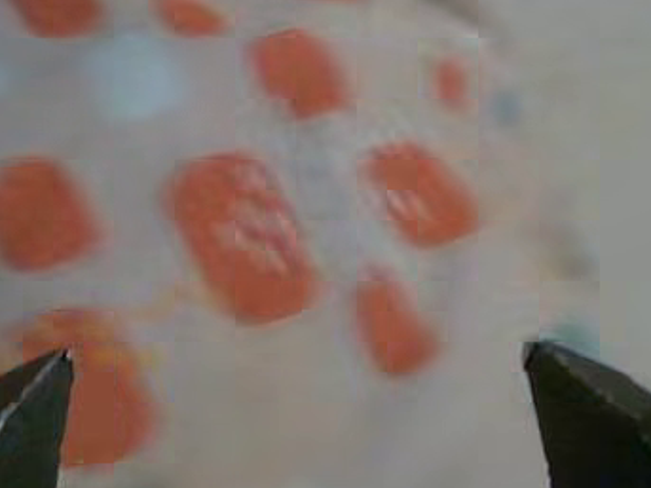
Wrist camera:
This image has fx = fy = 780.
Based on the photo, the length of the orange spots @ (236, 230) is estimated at 4.5 centimetres.
